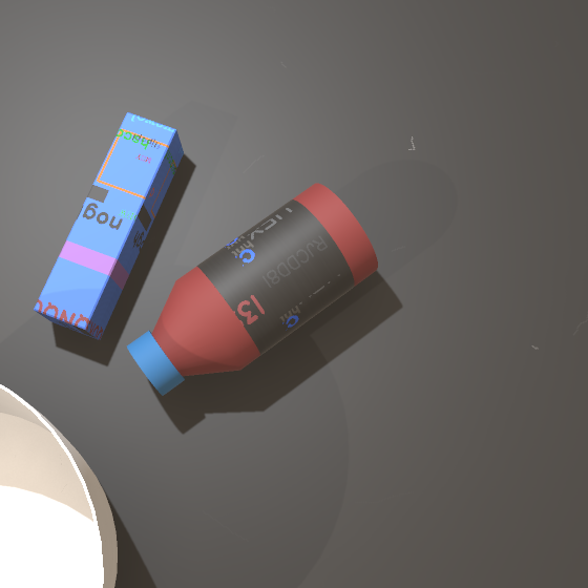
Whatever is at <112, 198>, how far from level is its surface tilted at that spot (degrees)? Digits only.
0

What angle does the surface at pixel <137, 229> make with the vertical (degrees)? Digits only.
1

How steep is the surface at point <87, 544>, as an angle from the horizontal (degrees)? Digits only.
0

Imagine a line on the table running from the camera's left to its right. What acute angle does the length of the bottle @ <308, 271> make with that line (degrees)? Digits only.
37

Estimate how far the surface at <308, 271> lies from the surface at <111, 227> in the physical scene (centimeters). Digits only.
10.5

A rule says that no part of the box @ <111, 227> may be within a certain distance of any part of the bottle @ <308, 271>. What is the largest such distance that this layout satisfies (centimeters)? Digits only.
2.2

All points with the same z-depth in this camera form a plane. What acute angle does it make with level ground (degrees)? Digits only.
14

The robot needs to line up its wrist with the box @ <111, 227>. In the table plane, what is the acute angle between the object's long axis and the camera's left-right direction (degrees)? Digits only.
69

